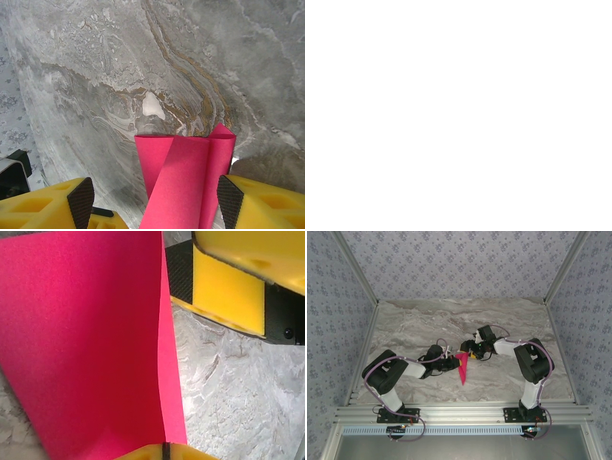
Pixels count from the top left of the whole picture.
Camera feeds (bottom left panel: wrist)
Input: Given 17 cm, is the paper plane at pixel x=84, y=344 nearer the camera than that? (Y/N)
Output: Y
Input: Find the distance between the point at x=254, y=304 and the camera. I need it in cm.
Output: 13.9 cm
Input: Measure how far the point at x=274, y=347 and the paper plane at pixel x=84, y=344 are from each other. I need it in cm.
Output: 26.1 cm
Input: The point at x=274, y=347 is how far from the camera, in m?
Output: 0.310 m
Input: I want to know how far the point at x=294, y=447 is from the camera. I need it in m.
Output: 0.393 m
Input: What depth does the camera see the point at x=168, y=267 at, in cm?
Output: 12.9 cm
